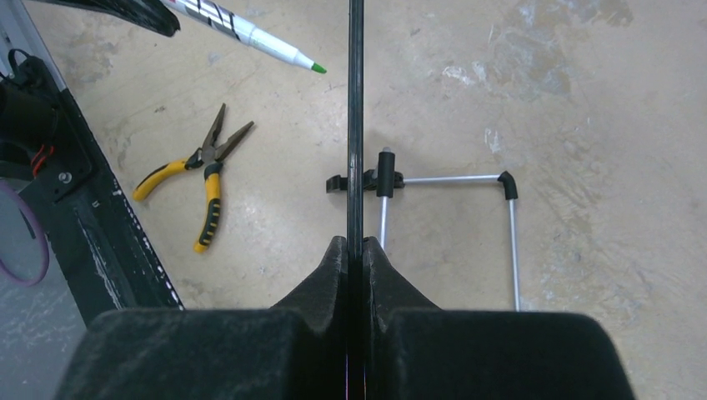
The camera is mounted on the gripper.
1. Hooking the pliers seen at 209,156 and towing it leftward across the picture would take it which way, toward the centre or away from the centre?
away from the centre
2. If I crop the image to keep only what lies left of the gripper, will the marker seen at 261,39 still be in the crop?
yes
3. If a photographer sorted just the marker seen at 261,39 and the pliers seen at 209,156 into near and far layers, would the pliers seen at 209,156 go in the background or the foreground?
the background
